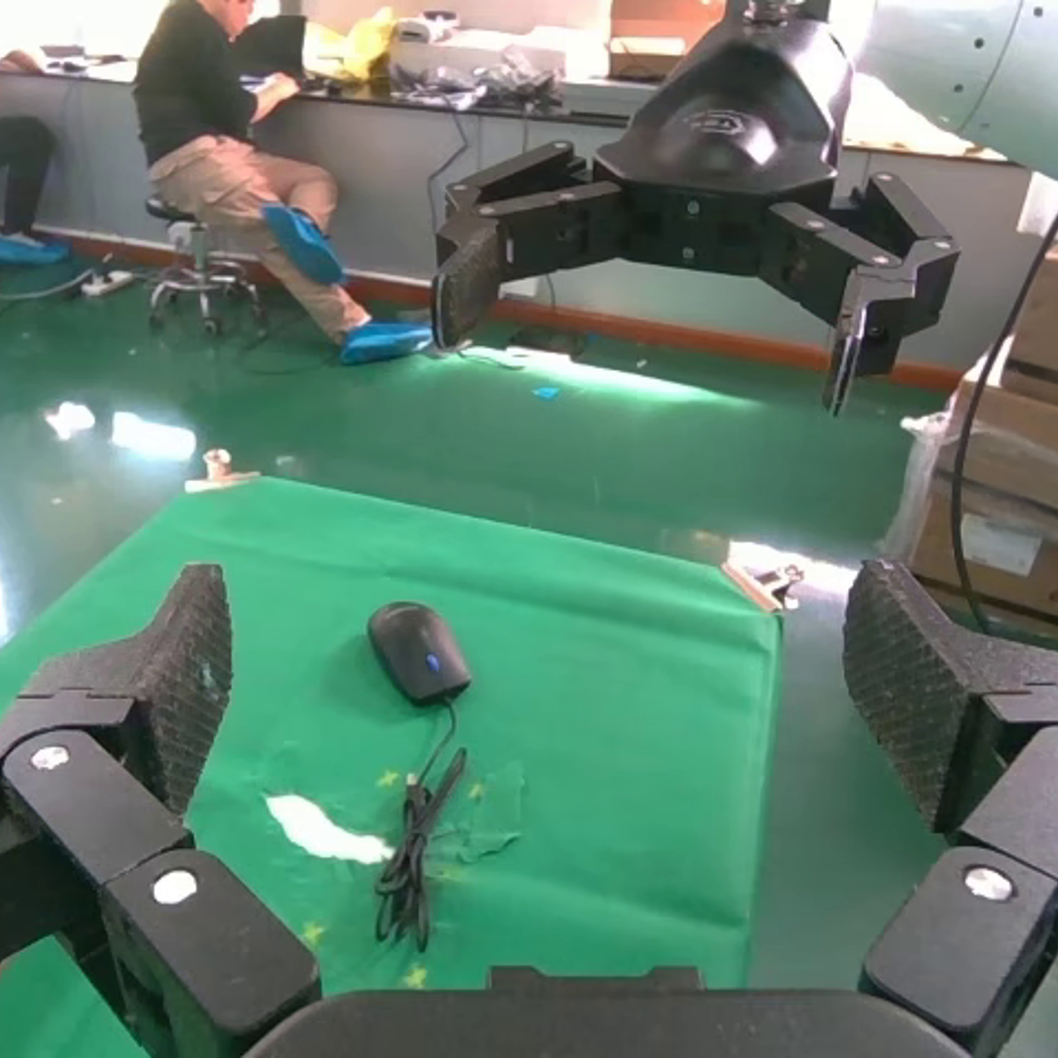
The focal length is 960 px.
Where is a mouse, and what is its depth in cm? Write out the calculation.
Position in the image: (422, 653)
Opposite edges: (383, 669), (452, 635)
Apparent size = sqrt((452 - 383)^2 + (669 - 635)^2) = 77 px
Physical size ≈ 5.8 cm
Depth = focal length * physical size / apparent size = 960 * 5.8 / 77 = 72.3 cm
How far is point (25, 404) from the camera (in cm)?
241.7
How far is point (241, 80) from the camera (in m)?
2.481
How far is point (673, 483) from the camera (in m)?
2.240
